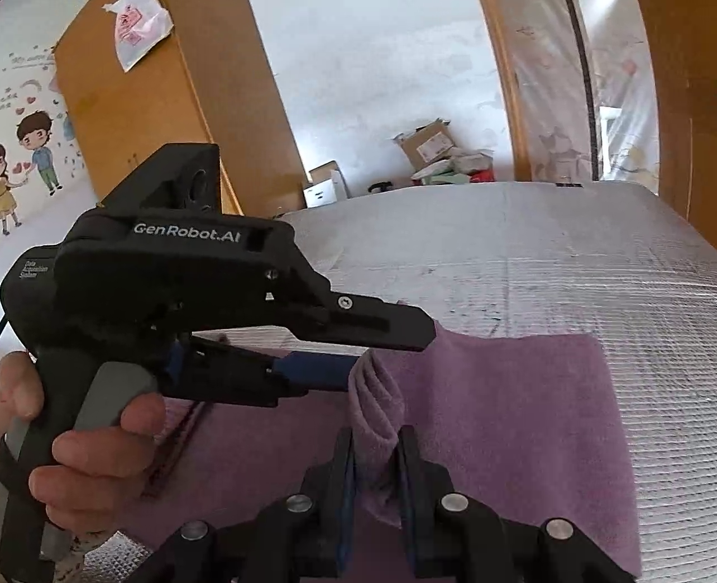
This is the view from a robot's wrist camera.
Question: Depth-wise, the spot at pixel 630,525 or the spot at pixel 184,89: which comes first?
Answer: the spot at pixel 630,525

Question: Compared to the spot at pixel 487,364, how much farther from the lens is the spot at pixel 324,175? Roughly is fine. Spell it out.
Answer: fifty-five inches

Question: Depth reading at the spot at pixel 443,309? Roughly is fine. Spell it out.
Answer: eleven inches

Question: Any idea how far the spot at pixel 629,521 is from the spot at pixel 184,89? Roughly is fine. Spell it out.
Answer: fifty-four inches

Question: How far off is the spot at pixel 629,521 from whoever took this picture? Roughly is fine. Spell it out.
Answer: three inches

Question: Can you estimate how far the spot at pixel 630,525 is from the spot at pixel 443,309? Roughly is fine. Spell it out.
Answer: eight inches

